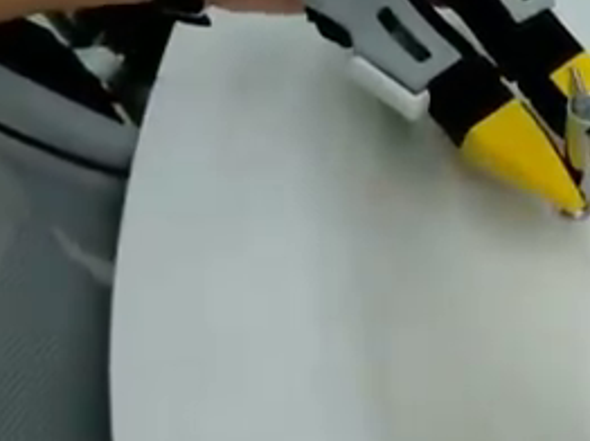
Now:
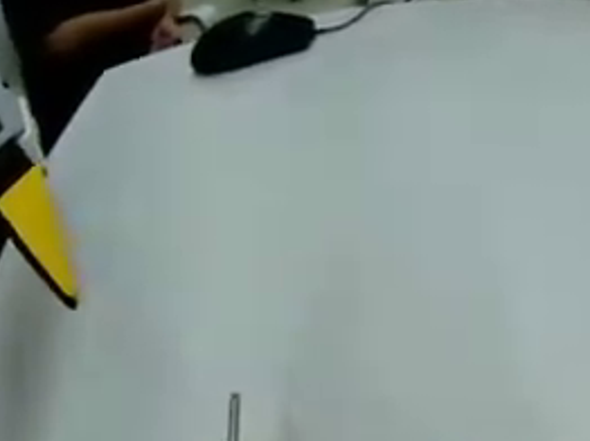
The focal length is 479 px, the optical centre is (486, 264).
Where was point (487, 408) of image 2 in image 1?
out of view
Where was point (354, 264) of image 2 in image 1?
[571, 25]
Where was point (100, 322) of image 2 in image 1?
[316, 100]
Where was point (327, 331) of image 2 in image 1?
hidden
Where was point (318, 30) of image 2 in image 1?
out of view
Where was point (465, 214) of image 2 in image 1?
out of view
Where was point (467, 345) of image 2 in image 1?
out of view
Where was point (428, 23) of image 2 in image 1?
out of view
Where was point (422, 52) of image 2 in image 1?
out of view
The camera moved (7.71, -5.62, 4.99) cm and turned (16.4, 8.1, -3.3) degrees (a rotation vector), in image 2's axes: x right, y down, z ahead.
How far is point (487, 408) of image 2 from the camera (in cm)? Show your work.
In image 1: out of view, so can't triangulate
Depth: about 17.8 cm
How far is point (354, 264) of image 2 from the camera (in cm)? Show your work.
In image 1: (571, 25)
Lens distortion: too large to triangulate
Depth: about 21.6 cm
